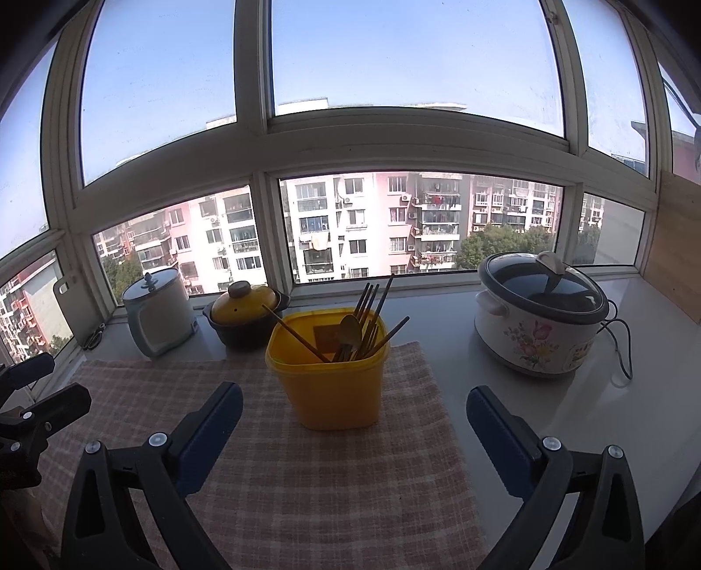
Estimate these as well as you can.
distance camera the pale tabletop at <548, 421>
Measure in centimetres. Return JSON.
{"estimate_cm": 31.2}
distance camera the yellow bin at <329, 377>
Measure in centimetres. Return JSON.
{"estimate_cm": 28.5}
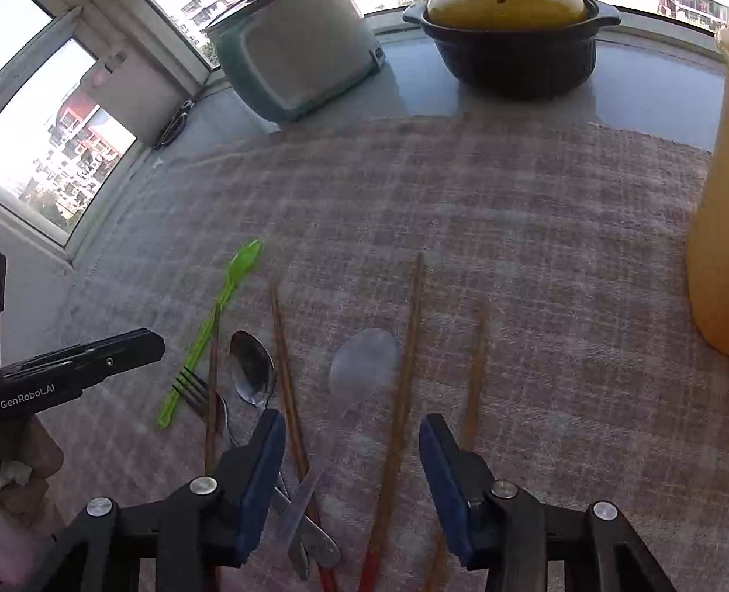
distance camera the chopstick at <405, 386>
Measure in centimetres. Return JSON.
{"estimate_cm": 18.7}
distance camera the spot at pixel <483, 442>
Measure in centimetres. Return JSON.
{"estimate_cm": 16.0}
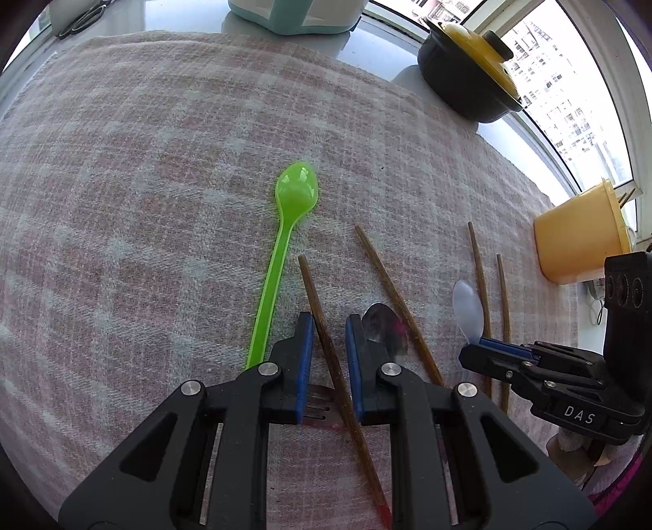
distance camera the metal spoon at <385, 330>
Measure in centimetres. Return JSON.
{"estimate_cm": 13.1}
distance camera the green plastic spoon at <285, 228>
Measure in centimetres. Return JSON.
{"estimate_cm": 13.1}
